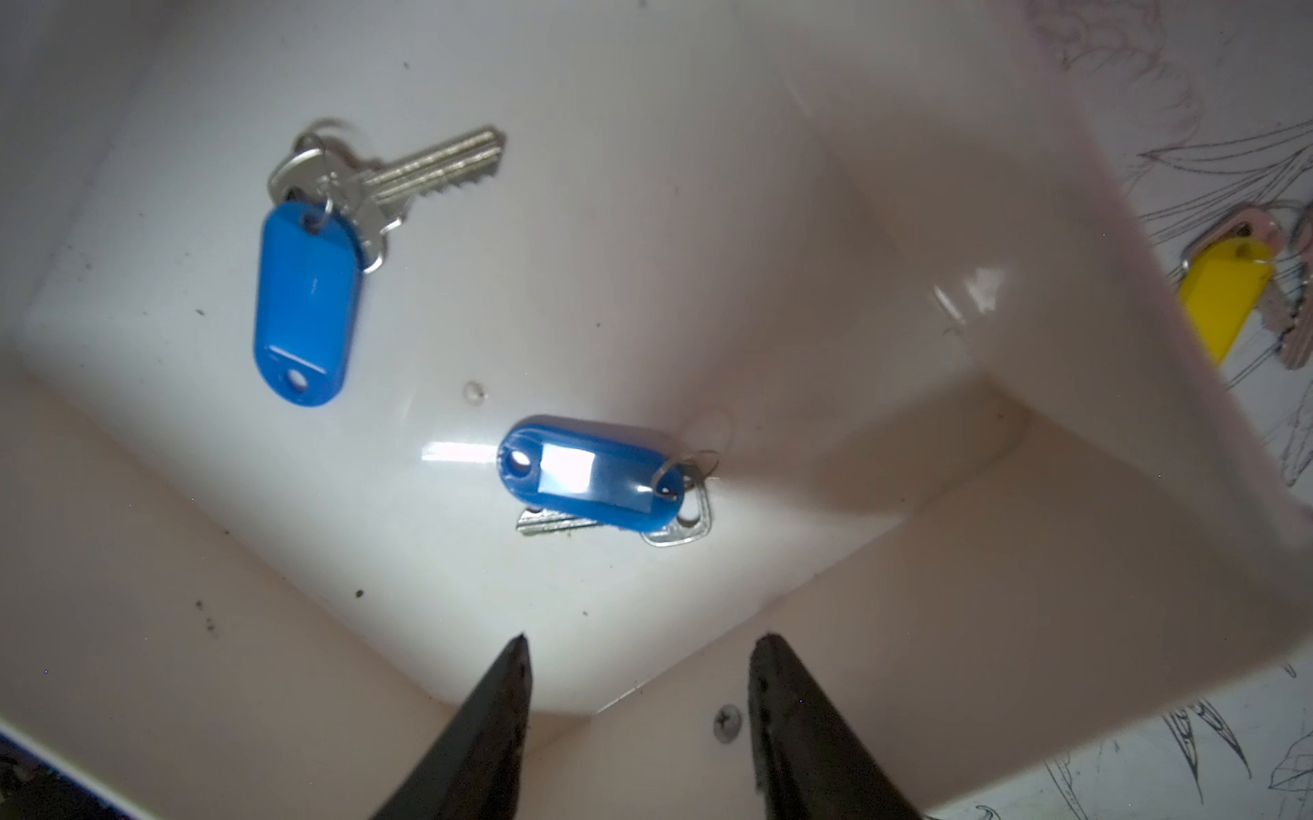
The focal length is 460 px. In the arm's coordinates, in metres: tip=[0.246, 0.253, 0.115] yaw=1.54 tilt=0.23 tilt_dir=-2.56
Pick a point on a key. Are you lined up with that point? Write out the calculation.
Key: at (321, 175)
Spot straight below the gripper: (665, 559)
Error right in the picture: about -0.074 m
Error up in the picture: about 0.091 m
Picture right, in the arm's axes = (cos(yaw), sin(yaw)) = (cos(1.54), sin(1.54)) = (0.031, 1.000)
Picture up, in the arm's axes = (-sin(yaw), cos(yaw)) = (-1.000, 0.031)
Move = error right * picture right + error up * picture up = -0.074 * (0.031, 1.000) + 0.091 * (-1.000, 0.031) = (-0.093, -0.071) m
Target = tip + move = (0.246, 0.253) + (-0.093, -0.071) = (0.153, 0.182) m
Distance to move = sqrt((-0.093)^2 + (-0.071)^2) = 0.117 m
Lined up (within 0.02 m)? 0.117 >= 0.02, so no
